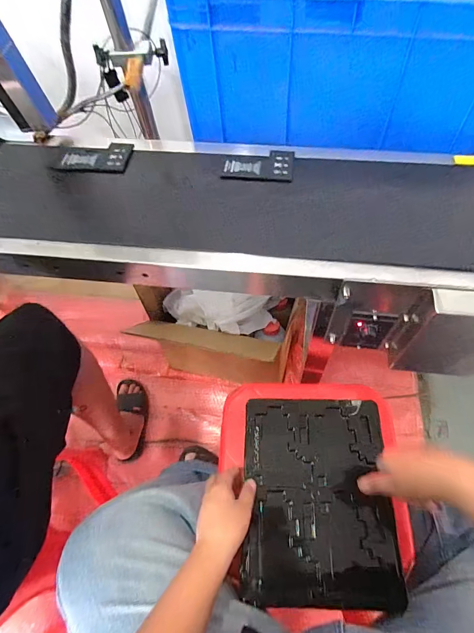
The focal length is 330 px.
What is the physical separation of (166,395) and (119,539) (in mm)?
677

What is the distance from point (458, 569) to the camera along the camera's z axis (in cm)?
46.3

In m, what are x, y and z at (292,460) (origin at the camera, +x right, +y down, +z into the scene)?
(0.089, 0.229, 0.506)

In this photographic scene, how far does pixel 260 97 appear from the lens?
60.3 centimetres

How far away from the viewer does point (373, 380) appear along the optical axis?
3.529 ft

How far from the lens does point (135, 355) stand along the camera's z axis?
1.129 m

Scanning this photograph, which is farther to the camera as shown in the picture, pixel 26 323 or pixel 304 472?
pixel 26 323

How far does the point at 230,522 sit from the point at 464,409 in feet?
3.112

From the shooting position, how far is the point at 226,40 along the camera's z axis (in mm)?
539

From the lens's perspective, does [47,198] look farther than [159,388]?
No

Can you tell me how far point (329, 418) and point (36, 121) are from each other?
0.636 meters

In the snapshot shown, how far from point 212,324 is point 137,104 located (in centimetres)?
53.2

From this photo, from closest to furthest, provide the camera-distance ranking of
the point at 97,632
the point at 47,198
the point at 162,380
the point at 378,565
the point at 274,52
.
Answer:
the point at 97,632 → the point at 378,565 → the point at 274,52 → the point at 47,198 → the point at 162,380

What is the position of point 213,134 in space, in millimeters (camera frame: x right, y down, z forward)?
(-44, -352, 660)

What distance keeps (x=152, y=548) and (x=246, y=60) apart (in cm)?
74.7

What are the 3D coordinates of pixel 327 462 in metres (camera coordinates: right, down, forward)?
(0.143, 0.230, 0.499)

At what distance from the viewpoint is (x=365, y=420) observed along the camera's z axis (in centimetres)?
51.9

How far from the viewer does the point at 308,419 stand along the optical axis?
1.749ft

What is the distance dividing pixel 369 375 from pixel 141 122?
98.1 cm

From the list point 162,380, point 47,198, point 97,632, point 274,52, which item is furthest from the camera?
point 162,380

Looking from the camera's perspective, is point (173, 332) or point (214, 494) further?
point (173, 332)

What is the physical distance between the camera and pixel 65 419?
691 millimetres

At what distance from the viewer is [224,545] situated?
0.375 m
